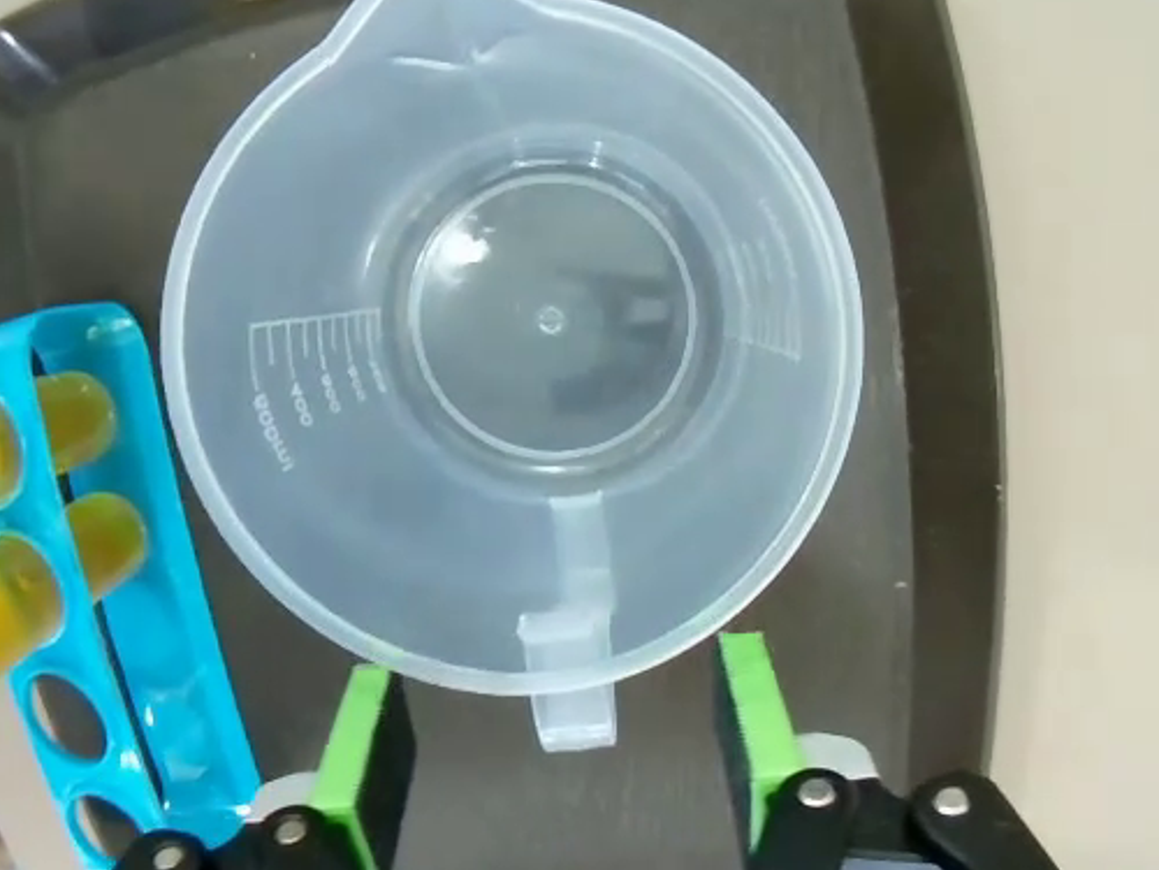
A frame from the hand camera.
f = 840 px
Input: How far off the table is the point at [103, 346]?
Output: About 2.5 centimetres.
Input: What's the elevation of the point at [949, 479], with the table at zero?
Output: About 1.6 centimetres.
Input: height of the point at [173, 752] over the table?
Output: About 4.1 centimetres.
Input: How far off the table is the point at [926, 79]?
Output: About 2.0 centimetres.
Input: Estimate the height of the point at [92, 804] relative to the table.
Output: About 5.7 centimetres.
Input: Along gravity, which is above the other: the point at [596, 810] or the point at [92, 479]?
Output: The point at [92, 479].
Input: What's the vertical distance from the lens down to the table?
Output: About 22.6 centimetres.
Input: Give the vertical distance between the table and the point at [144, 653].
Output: About 3.8 centimetres.
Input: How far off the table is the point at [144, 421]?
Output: About 1.7 centimetres.
